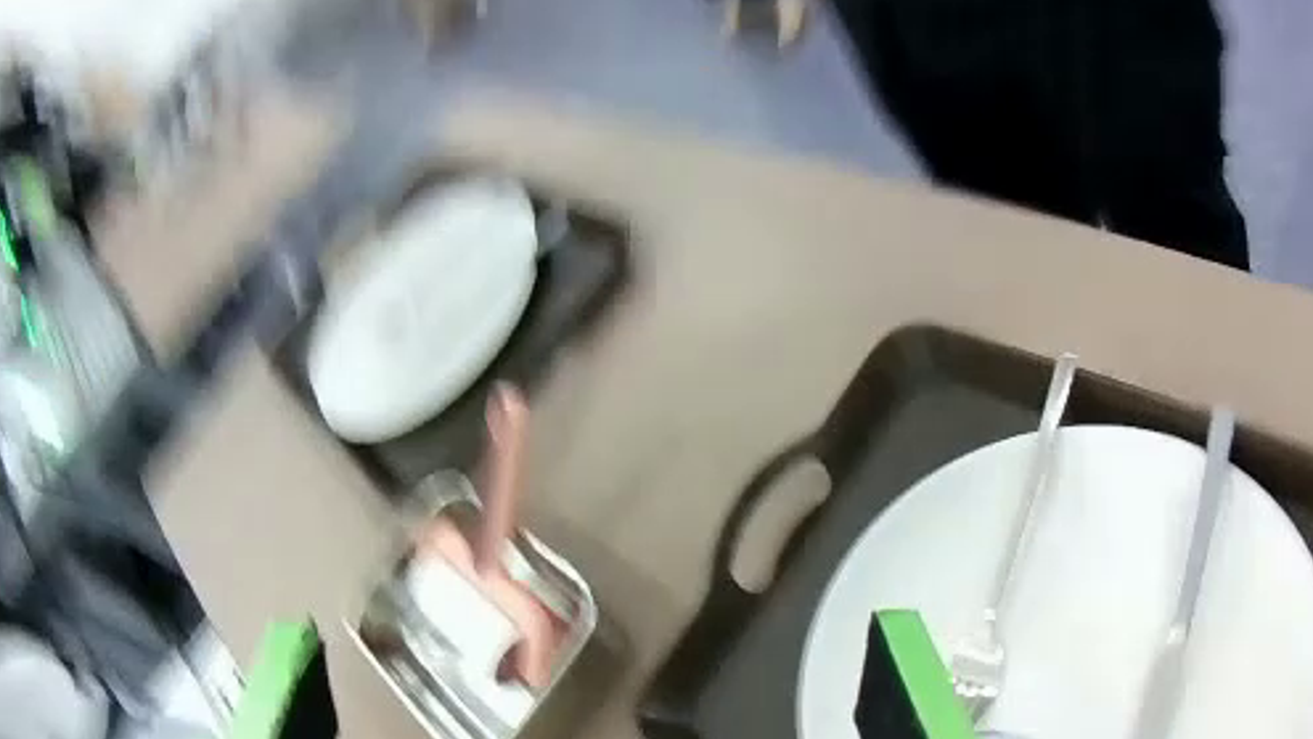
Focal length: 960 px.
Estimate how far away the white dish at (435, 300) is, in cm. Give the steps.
True span ≈ 28.1 cm
Opposite edges: (323, 411), (531, 203)
Span in the image = √((531 − 323)² + (411 − 203)²) = 294 px
Distance from the camera = focal length × true span ÷ span in the image = 960 × 28.1 ÷ 294 = 91.8 cm
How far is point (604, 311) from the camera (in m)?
0.752
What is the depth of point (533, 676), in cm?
51.9
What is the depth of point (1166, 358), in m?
0.471
